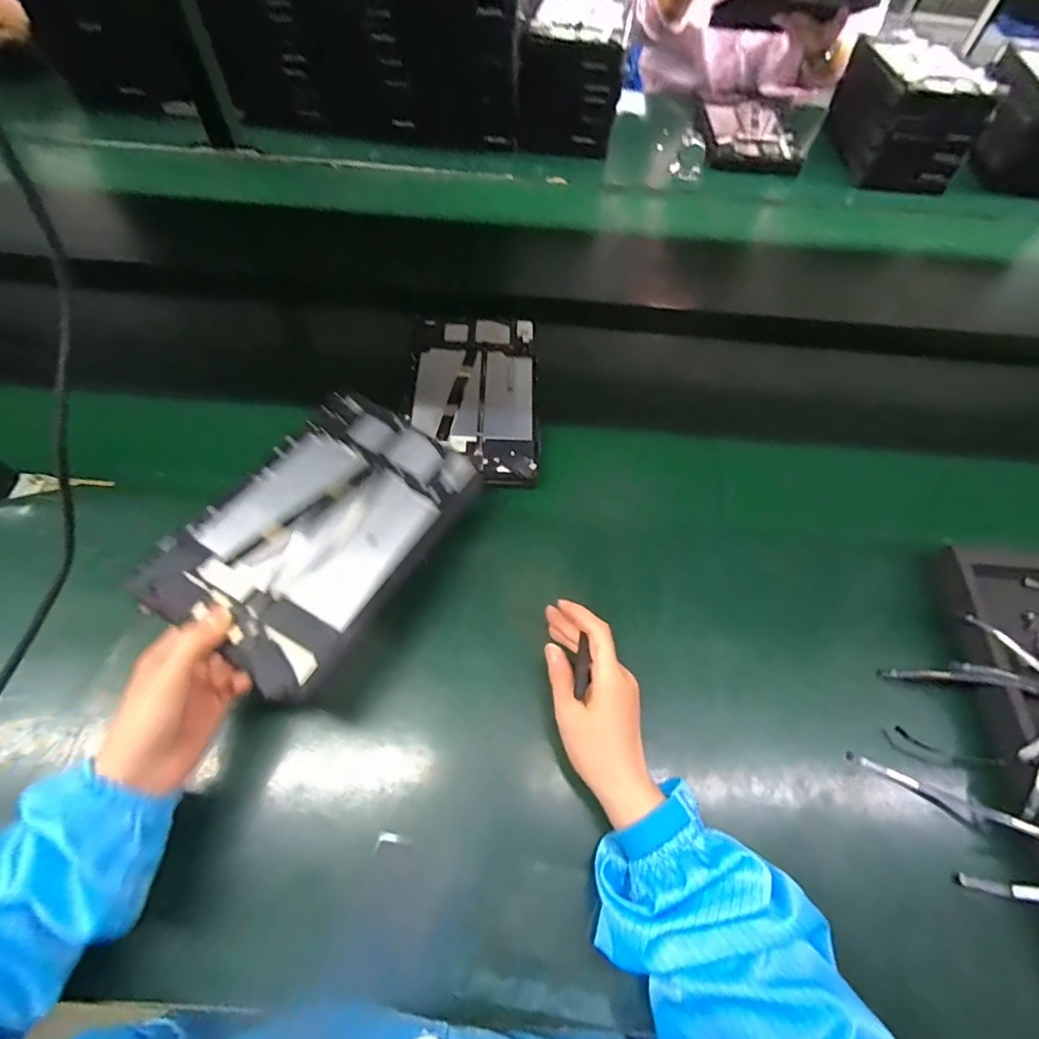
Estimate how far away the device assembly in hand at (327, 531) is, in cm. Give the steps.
Opposite edges: (414, 426), (224, 655)
Physical size ~ 24.4 cm
Size in the image = sqrt((414 - 224)**2 + (655 - 426)**2) = 298 px
Focal length ~ 520 px
Distance = focal length * physical size / size in the image = 520 * 24.4 / 298 = 42.6 cm
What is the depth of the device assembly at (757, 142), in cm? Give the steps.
Opposite edges: (701, 135), (794, 136)
Physical size ~ 17.0 cm
Size in the image = sqrt((794 - 701)**2 + (136 - 135)**2) = 93 px
Distance = focal length * physical size / size in the image = 520 * 17.0 / 93 = 95.1 cm
